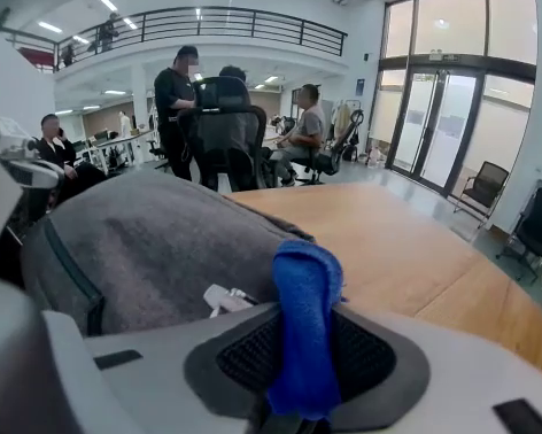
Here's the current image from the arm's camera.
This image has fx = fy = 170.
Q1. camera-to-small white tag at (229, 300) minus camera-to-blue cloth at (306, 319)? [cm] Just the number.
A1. 5.4

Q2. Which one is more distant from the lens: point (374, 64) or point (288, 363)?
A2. point (374, 64)

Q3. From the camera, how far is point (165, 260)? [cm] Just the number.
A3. 13.9

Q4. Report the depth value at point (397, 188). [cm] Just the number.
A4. 253.6

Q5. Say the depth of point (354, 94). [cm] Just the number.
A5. 376.4

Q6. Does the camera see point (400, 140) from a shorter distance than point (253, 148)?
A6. No.

